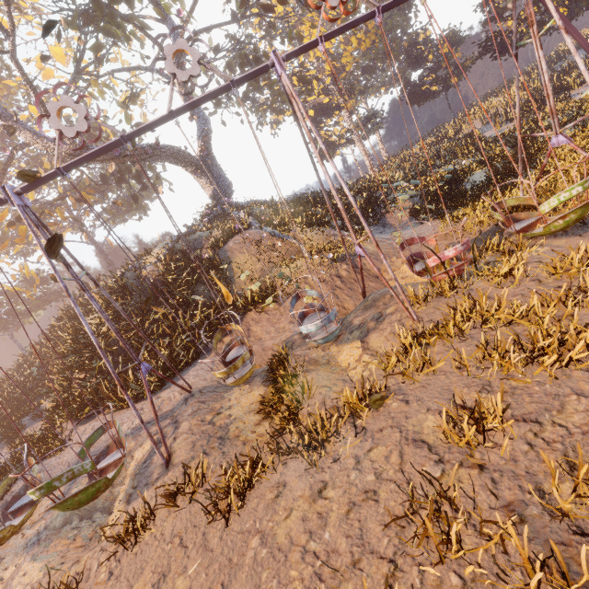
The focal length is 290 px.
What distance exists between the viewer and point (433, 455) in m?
3.57

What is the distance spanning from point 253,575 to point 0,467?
14174 millimetres

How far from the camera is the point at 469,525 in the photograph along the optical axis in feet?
9.18

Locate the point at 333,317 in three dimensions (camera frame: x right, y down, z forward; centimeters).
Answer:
(93, 56, 696)

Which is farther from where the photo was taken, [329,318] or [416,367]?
[329,318]

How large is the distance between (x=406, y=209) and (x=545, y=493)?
15919 millimetres

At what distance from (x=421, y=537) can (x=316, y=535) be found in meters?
1.18

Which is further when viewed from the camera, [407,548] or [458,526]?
[407,548]

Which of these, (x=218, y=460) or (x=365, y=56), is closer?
(x=218, y=460)

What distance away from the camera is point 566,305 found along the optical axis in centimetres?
473

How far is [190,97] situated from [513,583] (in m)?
24.9

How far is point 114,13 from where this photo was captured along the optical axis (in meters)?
14.2

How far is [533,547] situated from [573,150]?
1530 centimetres

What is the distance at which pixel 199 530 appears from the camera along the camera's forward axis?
4.21m

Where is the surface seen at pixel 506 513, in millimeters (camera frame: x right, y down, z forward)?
(1804, 1866, 2504)

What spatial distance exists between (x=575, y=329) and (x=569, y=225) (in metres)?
3.93

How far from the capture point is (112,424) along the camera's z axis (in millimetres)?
7562

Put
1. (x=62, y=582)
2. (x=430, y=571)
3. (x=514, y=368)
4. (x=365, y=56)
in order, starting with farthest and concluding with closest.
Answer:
(x=365, y=56), (x=62, y=582), (x=514, y=368), (x=430, y=571)

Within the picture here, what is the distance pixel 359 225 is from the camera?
1612 cm

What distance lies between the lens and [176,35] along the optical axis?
19578 millimetres

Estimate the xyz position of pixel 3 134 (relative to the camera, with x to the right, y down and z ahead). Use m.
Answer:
(-34.03, -18.65, 34.41)

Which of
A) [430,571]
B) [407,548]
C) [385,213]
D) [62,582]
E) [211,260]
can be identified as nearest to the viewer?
[430,571]

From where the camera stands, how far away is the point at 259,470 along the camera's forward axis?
4375mm
